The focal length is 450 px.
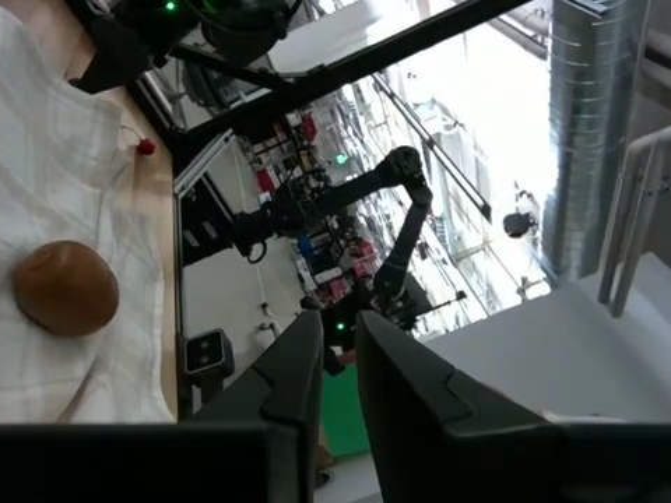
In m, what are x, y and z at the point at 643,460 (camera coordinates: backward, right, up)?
(-0.038, 0.025, -0.017)

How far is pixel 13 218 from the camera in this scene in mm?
266

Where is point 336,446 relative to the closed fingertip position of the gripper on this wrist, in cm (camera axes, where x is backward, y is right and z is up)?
(-328.3, -0.2, -144.7)

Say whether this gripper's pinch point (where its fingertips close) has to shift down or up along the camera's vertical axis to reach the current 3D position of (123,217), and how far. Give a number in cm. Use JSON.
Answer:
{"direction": "up", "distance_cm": 5.5}

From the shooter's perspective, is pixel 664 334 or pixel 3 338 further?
pixel 664 334

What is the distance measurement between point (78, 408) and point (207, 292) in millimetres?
3178

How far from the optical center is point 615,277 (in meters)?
3.030

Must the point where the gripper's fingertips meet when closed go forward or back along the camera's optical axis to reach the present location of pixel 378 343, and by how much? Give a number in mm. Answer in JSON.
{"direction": "back", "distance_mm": 22}

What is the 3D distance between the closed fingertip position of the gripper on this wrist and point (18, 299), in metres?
0.228

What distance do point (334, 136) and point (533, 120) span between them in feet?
6.282

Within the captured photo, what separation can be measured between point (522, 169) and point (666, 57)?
1.556m

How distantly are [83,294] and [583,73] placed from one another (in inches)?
109.79

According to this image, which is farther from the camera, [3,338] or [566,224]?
[566,224]

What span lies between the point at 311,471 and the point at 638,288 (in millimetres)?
3723

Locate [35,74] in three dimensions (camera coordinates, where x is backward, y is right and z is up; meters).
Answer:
(-0.368, -0.256, 0.151)

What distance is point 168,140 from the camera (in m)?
0.754

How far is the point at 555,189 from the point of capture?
10.607 feet

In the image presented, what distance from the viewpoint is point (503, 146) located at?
3952 millimetres

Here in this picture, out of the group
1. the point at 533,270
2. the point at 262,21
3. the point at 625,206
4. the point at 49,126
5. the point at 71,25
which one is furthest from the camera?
the point at 533,270

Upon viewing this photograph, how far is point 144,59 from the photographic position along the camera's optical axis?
458mm

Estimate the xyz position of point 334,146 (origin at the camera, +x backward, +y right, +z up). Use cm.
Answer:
(-463.0, -1.5, 107.1)

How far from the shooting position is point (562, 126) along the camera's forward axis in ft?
9.156

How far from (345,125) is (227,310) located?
228.7 centimetres

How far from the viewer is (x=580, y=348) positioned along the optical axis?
3.099 metres

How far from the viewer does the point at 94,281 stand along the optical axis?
0.263 meters

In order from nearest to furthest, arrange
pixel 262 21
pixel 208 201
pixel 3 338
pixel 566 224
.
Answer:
pixel 3 338 → pixel 262 21 → pixel 208 201 → pixel 566 224
